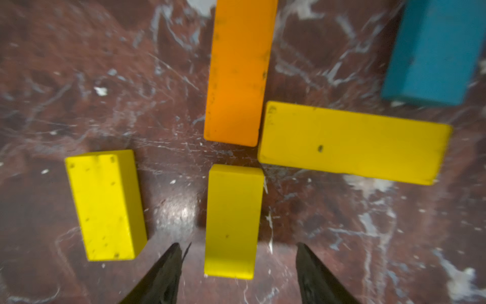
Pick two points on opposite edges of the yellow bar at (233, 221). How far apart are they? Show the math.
True size ≈ 2.9 cm
Opposite edges: (206, 219), (259, 224)
Size in the image = √((259 − 206)² + (224 − 219)²) = 53 px
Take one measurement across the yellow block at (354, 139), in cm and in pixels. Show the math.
True size ≈ 2.9 cm
Opposite edges: (350, 173), (358, 113)
Size in the image = √((358 − 350)² + (173 − 113)²) = 61 px
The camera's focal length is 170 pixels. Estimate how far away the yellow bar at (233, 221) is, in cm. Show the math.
Depth = focal length × true size / size in the image = 170 × 2.9 / 53 = 9.3 cm
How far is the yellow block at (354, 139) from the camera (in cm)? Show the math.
Depth = focal length × true size / size in the image = 170 × 2.9 / 61 = 8.1 cm
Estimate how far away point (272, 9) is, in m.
0.08
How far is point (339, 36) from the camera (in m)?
0.09
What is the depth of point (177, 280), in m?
0.09
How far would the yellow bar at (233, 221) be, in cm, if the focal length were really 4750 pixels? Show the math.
Depth = focal length × true size / size in the image = 4750 × 2.9 / 53 = 259.9 cm
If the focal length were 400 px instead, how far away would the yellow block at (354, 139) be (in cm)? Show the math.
Depth = focal length × true size / size in the image = 400 × 2.9 / 61 = 19.0 cm
